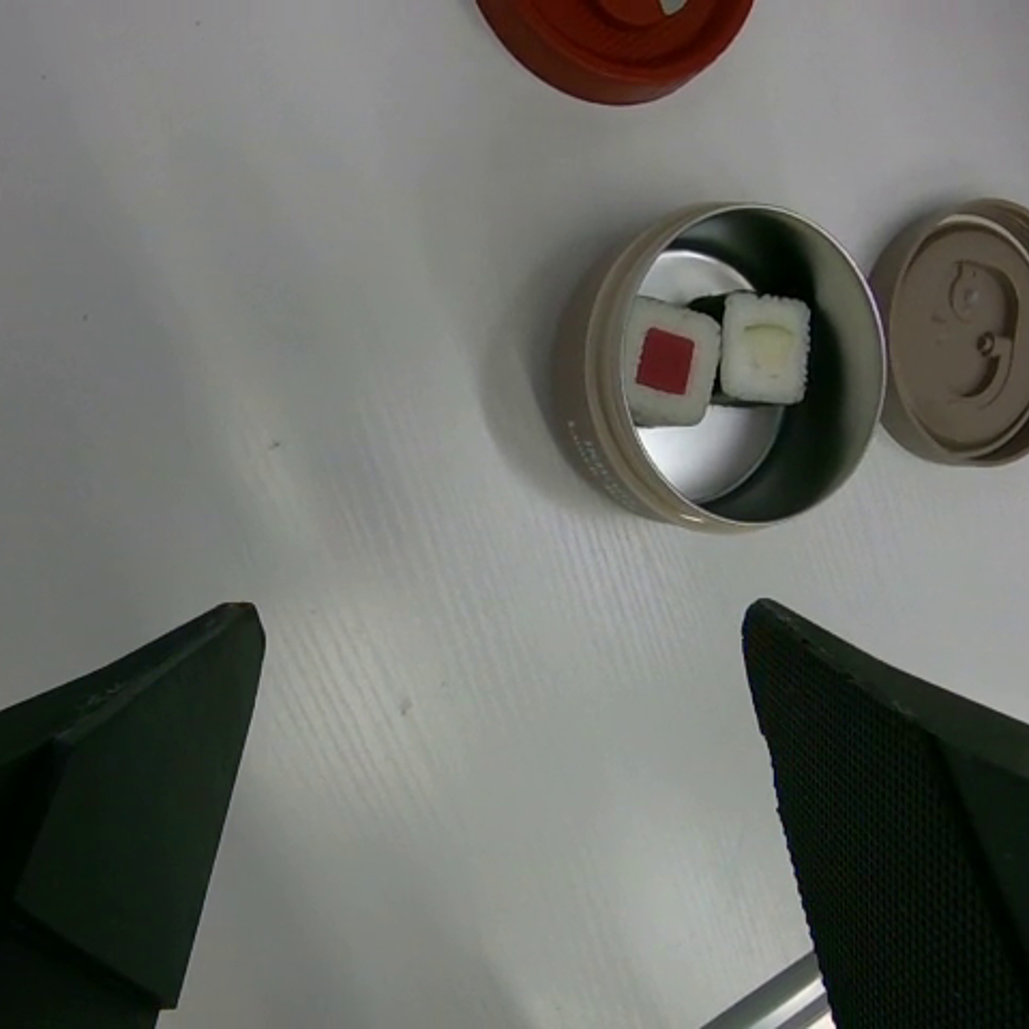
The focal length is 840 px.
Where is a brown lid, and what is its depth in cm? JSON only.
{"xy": [976, 288], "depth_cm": 37.5}
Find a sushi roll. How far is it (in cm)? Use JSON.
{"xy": [672, 352], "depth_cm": 29.6}
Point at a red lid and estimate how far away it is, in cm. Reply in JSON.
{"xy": [609, 52], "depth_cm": 29.8}
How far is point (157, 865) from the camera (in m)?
0.107
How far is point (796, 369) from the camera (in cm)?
31.5
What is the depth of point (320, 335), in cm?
28.4
